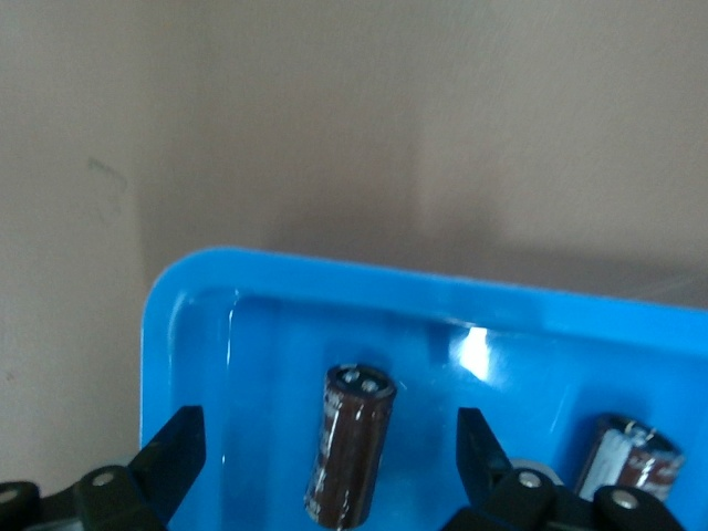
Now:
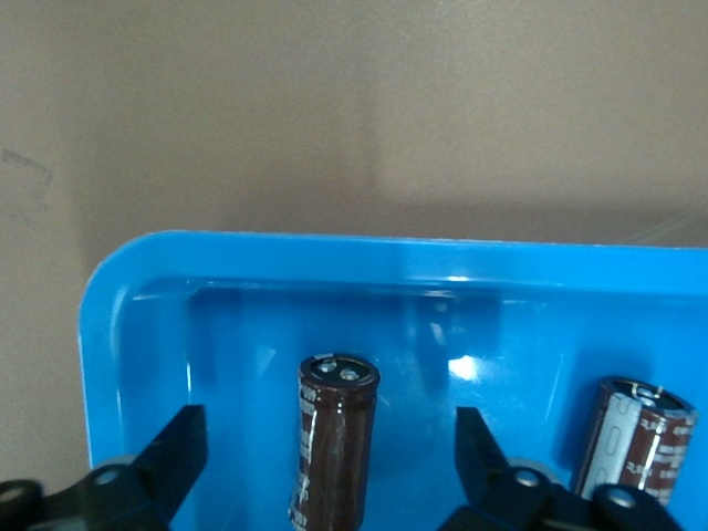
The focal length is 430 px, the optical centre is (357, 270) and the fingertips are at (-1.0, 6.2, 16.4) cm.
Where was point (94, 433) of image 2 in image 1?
[146, 412]
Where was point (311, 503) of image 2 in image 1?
[325, 494]
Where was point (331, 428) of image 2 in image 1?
[350, 431]
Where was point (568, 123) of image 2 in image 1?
[591, 179]
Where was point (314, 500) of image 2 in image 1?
[328, 492]
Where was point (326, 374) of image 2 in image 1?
[349, 384]
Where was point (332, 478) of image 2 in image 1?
[346, 474]
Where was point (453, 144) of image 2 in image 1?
[484, 188]
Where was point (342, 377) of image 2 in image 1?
[363, 388]
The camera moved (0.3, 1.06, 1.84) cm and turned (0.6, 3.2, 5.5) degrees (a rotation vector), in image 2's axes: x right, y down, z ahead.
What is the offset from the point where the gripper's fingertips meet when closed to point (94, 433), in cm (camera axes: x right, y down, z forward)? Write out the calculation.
Match in image 1: (146, 412)
Lens distortion: small
With the camera's turn undone = (146, 412) rotated by (-0.6, -3.2, -5.5) degrees = (130, 443)
Shift in x = 130 - 94 = 36 px
Pixels from centre = 130 - 357 = -227 px
Depth = (focal length * move right - pixels from centre * move ahead) / shift = (430 * 0.3 - (-227) * 1.84) / 36 = (129 - (-417.68)) / 36 = 546.68 / 36 = 15.2 cm
Right of the camera = (x - centre x) * depth / focal length = (94 - 357) * 15.2 / 430 = -9.3 cm
Down from the camera = (y - centre y) * depth / focal length = (433 - 270) * 15.2 / 430 = 5.8 cm
From the fingertips = (right, down, depth) - fingertips = (-9.3, 5.8, 15.2) - (-1.0, 6.2, 16.4) = (-8.3, -0.4, -1.2) cm
Between the fingers? no
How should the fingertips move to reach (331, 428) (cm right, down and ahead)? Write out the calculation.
Match in image 1: (350, 431)
Lens distortion: small
With the camera's turn undone = (350, 431) rotated by (-0.6, -3.2, -5.5) degrees = (342, 437)
Shift in x = 342 - 331 = 11 px
Pixels from centre = 342 - 357 = -15 px
Depth = (focal length * move right - pixels from centre * move ahead) / shift = (430 * 0.3 - (-15) * 1.84) / 11 = (129 - (-27.6)) / 11 = 156.6 / 11 = 14.2 cm
Right of the camera = (x - centre x) * depth / focal length = (331 - 357) * 14.2 / 430 = -0.9 cm
Down from the camera = (y - centre y) * depth / focal length = (428 - 270) * 14.2 / 430 = 5.2 cm
From the fingertips = (right, down, depth) - fingertips = (-0.9, 5.2, 14.2) - (-1.0, 6.2, 16.4) = (0.1, -1.0, -2.2) cm
Between the fingers? maybe
